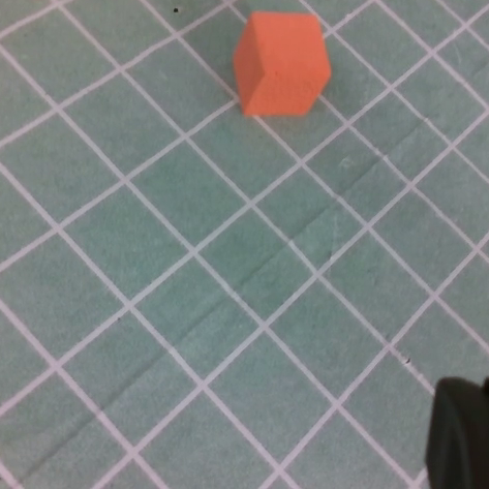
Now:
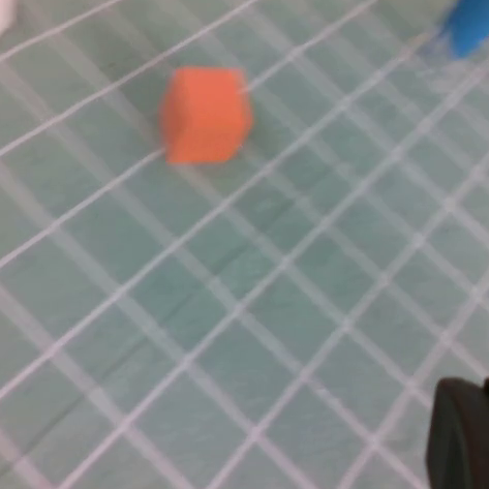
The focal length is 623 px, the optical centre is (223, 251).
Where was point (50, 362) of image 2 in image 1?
[127, 318]
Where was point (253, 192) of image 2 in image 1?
[334, 149]
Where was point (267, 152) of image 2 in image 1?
[349, 106]
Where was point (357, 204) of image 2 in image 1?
[445, 164]
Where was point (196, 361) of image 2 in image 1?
[277, 325]
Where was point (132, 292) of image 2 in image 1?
[209, 251]
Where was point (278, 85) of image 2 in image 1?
[361, 34]
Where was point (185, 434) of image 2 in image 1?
[264, 402]
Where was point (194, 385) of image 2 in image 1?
[273, 351]
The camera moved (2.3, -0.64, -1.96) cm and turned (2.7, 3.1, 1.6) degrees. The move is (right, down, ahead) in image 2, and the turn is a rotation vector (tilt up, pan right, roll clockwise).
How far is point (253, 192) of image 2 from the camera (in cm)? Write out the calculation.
Same point in image 1: (334, 149)
Lens distortion: small
Corrected for the turn = (334, 149) rotated by (-2.7, -3.1, -1.6) degrees = (296, 177)
Parallax in x = 296 - 253 = 43 px
Pixels from centre = 296 - 223 = 73 px
Depth = (focal length * move right - pixels from centre * move ahead) / parallax = (623 * 2.3 - 73 * (-1.96)) / 43 = (1432.9 - (-143.08)) / 43 = 1575.98 / 43 = 36.7 cm
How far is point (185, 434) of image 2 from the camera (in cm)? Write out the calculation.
Same point in image 1: (264, 402)
Lens distortion: small
Corrected for the turn = (264, 402) rotated by (-2.7, -3.1, -1.6) degrees = (235, 432)
Parallax in x = 235 - 185 = 50 px
Pixels from centre = 235 - 223 = 12 px
Depth = (focal length * move right - pixels from centre * move ahead) / parallax = (623 * 2.3 - 12 * (-1.96)) / 50 = (1432.9 - (-23.52)) / 50 = 1456.42 / 50 = 29.1 cm
